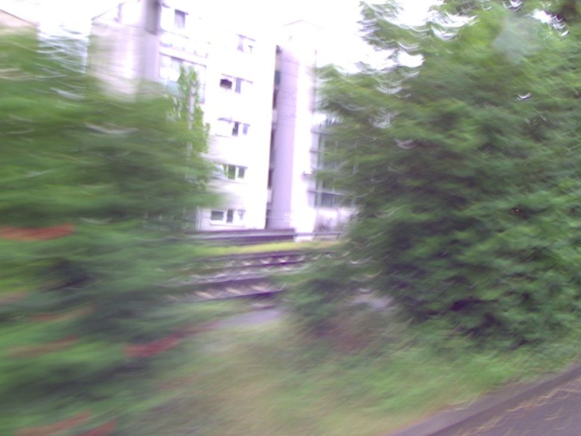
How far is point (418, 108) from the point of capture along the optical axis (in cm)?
472

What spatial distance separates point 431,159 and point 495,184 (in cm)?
55

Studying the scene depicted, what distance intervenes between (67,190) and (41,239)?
0.24 meters

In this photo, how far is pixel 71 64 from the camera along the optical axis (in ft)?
9.84

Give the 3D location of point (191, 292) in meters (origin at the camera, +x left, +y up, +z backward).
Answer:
(1.68, -1.23, -10.09)

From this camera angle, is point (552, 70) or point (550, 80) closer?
point (550, 80)

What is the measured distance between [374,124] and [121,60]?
9.65ft

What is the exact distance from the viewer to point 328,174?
5499mm

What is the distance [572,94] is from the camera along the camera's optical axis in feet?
18.6

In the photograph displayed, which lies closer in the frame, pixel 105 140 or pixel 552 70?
pixel 105 140

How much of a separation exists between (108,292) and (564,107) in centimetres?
688

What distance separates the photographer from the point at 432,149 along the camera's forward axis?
5338 mm

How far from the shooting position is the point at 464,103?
4.70 meters

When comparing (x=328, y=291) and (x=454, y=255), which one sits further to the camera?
(x=328, y=291)

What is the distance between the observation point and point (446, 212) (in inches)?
200

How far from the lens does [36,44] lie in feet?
9.75

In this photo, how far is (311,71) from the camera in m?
5.93

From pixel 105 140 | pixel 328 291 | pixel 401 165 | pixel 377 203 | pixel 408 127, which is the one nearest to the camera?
pixel 105 140

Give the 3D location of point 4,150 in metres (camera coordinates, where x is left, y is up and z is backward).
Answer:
(1.31, 0.30, -2.65)

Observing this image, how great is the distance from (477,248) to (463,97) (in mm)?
1212

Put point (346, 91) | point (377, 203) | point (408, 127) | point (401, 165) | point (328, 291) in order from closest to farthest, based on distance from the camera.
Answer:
point (408, 127) < point (346, 91) < point (377, 203) < point (401, 165) < point (328, 291)

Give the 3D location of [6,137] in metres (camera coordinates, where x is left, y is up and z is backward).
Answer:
(1.33, 0.37, -2.72)

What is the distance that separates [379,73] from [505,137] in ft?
4.15
